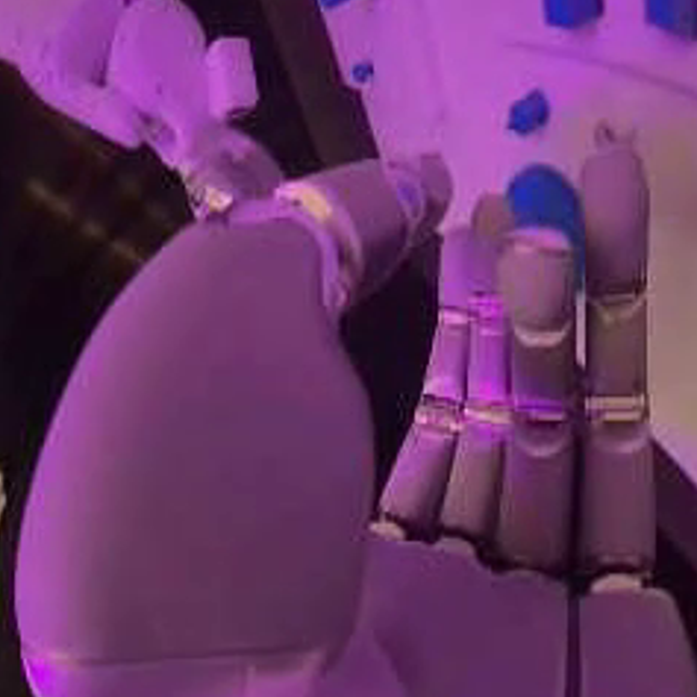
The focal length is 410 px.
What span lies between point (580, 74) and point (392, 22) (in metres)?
0.14

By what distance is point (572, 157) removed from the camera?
0.16m

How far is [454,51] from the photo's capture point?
192mm

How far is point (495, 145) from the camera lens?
0.685ft

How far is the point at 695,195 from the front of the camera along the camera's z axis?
10.3cm

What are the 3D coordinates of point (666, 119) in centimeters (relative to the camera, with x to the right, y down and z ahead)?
(11.1, -6.1, 10.1)

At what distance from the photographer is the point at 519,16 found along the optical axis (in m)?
0.14

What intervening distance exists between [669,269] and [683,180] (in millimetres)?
35

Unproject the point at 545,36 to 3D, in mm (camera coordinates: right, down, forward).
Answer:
(81, -101, 130)

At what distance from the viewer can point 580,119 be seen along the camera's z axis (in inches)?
5.52

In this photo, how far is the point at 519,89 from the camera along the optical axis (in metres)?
0.17

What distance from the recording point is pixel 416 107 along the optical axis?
10.38 inches

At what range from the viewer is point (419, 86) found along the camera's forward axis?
244 millimetres

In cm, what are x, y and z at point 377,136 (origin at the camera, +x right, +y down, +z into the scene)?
(2.9, -16.7, 36.7)

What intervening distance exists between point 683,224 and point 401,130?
0.24 m
